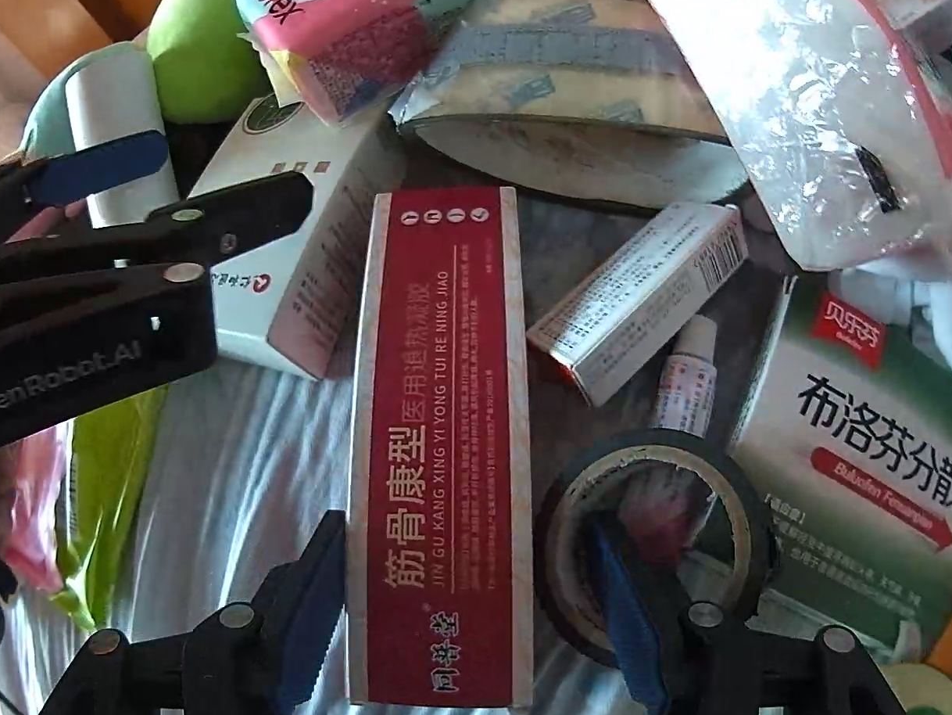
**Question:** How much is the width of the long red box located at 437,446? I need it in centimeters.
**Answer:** About 3.8 cm, judging by the image.

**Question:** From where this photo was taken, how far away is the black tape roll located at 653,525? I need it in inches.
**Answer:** I'd say 3.8 in.

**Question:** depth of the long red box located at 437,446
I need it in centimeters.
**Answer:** I'd estimate 10.1 cm.

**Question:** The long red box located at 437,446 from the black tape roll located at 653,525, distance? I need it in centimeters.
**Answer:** The distance is about 5.0 cm.

